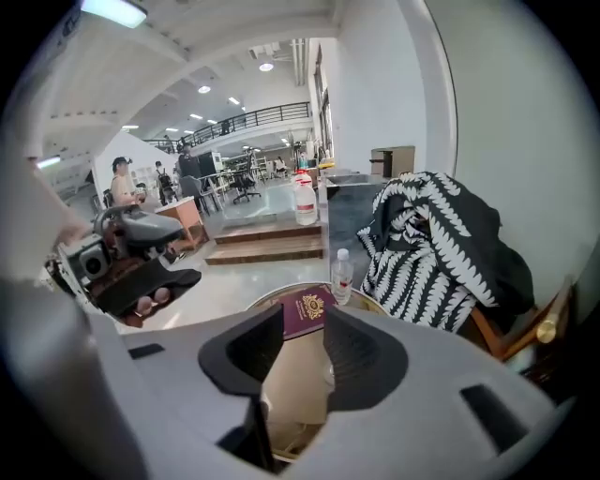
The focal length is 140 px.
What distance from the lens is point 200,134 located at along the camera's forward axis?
451.8 centimetres

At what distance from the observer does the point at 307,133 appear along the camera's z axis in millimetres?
5398

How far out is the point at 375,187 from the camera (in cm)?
63.5

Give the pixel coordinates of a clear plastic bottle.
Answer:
(342, 275)

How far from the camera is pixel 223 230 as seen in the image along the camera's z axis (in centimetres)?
204.1

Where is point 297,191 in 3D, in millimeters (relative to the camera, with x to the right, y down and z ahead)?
(-40, -590, 1686)

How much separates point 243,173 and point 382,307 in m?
3.76

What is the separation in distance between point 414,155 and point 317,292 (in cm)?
91.6

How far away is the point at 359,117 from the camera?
3.875 feet

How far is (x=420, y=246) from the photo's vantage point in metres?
0.36

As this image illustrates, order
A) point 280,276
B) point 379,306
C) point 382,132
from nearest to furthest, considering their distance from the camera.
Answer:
point 379,306 < point 382,132 < point 280,276

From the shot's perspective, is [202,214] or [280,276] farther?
[202,214]

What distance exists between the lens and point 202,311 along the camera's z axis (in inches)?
42.97

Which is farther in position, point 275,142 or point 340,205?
point 275,142

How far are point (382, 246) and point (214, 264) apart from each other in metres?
1.84

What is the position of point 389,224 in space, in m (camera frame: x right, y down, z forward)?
(0.325, -0.055, 0.469)

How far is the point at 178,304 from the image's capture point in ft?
3.81

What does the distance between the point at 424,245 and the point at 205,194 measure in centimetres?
326.5
